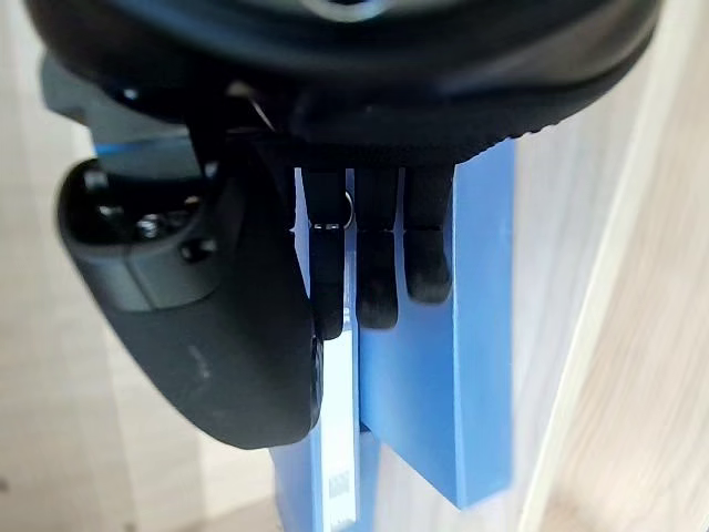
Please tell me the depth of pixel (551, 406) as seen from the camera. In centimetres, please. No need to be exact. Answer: Approximately 14 centimetres.
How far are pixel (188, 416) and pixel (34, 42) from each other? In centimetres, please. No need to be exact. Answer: Best guess: 46 centimetres.
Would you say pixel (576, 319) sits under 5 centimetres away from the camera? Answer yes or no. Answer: No.
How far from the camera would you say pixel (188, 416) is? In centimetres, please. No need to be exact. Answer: 7 centimetres, roughly.
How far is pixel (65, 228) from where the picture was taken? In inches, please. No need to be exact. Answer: Close to 2 inches.
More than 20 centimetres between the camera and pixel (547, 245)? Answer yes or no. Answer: No.
